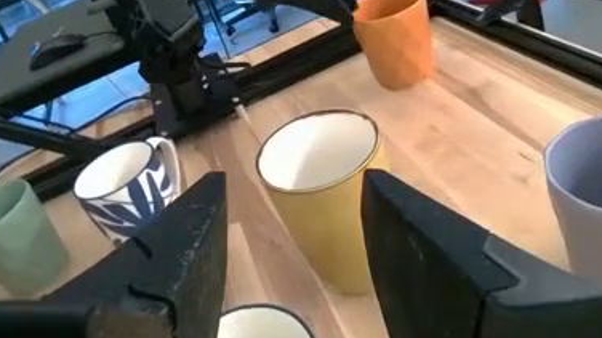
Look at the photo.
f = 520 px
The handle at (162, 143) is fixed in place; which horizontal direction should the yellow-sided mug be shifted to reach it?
Left.
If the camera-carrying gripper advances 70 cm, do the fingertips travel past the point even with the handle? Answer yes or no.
Yes.
